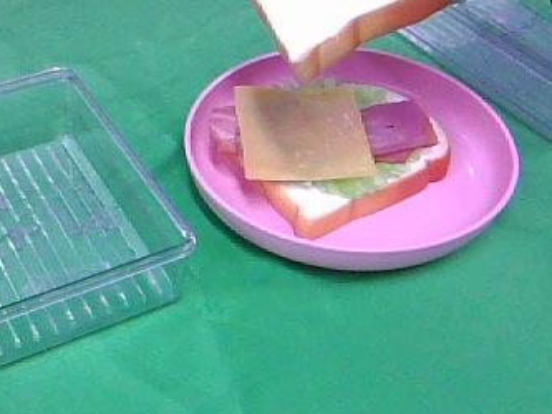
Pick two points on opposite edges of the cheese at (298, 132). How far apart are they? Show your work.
Physical size: about 8.0 cm
Endpoints: (241, 132), (365, 132)
Size in pixels = 365 - 241 = 124 px
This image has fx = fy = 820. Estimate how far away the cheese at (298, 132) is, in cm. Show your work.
Depth = focal length * physical size / size in pixels = 820 * 8.0 / 124 = 52.9 cm
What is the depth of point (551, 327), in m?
0.465
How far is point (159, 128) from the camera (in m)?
0.588
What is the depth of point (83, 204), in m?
0.534
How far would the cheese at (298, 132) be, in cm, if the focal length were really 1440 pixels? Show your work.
Depth = focal length * physical size / size in pixels = 1440 * 8.0 / 124 = 92.9 cm
